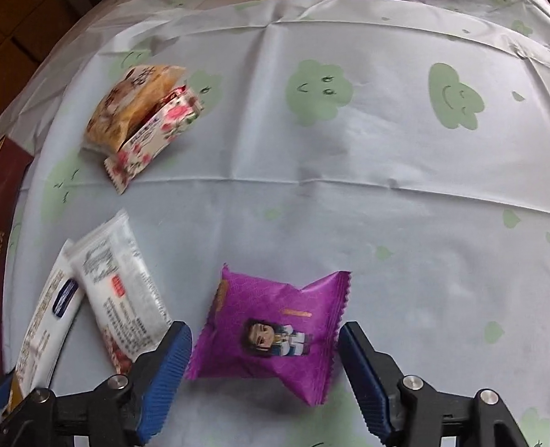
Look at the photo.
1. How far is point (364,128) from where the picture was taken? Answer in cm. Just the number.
15.6
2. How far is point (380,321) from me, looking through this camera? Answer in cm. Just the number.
11.7
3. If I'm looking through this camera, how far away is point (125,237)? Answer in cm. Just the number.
14.8
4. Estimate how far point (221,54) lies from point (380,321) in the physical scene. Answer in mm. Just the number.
230
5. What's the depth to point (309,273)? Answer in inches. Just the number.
5.2
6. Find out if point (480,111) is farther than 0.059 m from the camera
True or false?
true
